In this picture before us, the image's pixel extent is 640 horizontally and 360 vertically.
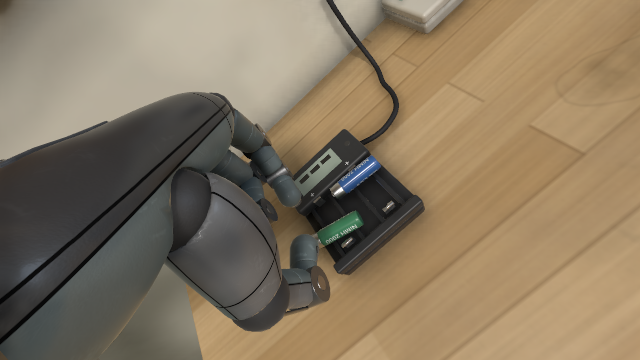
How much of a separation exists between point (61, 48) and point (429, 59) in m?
0.335

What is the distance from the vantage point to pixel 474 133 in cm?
23.9

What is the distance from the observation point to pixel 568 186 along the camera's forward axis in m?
0.192

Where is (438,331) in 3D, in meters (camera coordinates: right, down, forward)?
(0.084, 0.108, 0.194)

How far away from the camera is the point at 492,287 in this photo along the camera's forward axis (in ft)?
0.622

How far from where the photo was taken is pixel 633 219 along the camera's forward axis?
0.559 ft

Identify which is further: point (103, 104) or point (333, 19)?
point (333, 19)

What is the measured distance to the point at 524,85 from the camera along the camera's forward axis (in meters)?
0.235

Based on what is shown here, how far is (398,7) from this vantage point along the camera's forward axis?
31.3 cm

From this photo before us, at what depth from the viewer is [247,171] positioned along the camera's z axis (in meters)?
0.180

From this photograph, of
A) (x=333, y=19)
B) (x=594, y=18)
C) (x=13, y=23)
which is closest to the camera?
(x=13, y=23)

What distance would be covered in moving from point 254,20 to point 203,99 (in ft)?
0.683

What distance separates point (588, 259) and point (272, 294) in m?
0.200

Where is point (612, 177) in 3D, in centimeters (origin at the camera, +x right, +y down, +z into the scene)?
(19.6, -0.2, 18.3)

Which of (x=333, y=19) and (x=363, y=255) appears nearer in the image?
(x=363, y=255)

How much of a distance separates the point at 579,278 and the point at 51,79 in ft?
1.376

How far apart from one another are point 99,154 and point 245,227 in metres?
0.044

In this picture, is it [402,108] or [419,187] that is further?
[402,108]

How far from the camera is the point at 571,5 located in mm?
244

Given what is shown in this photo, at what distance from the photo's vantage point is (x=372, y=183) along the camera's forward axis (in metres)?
0.250

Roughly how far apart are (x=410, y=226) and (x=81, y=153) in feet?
0.719

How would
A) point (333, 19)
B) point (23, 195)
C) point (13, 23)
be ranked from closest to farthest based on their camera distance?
1. point (23, 195)
2. point (13, 23)
3. point (333, 19)

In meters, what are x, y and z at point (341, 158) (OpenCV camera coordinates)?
(0.021, -0.021, 0.260)
